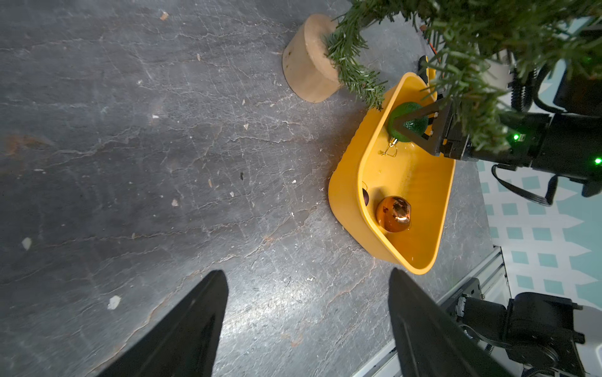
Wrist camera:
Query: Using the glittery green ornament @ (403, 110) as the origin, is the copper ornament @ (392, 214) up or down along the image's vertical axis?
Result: Down.
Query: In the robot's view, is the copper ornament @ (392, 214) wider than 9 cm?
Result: No.
